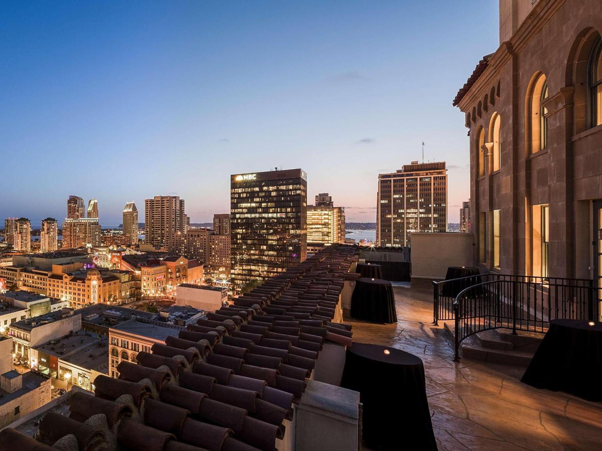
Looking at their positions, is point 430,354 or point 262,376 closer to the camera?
point 262,376

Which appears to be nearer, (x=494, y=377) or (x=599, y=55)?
(x=494, y=377)

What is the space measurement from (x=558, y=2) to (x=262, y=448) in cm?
1098

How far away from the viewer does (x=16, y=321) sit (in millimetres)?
44599

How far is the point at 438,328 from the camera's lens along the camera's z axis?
7.55 meters

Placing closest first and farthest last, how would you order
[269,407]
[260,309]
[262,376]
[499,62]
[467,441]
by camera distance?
[269,407]
[262,376]
[467,441]
[260,309]
[499,62]

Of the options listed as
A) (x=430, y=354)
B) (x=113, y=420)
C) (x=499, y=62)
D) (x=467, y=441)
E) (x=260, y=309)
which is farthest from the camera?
(x=499, y=62)

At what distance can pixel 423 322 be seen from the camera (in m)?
8.01

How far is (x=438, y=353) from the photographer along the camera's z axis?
6.08 meters

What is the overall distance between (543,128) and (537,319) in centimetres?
541

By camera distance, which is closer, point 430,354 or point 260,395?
point 260,395

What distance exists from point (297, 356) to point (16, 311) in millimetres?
67444

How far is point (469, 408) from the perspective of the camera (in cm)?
419

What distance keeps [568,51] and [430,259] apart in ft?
28.6

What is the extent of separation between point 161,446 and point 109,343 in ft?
118

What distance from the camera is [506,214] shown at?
9.49 m

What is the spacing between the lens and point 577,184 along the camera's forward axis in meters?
6.79

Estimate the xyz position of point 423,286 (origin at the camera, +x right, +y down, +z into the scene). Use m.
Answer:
(5.41, 2.72, 12.93)

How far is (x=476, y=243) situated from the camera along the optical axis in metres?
12.9

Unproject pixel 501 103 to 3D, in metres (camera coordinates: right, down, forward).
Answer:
(6.79, -4.15, 10.03)

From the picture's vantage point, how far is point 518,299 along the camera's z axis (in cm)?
901

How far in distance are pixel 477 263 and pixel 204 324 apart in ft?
41.6

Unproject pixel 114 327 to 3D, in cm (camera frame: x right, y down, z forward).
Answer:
(-2024, 1105, 3004)
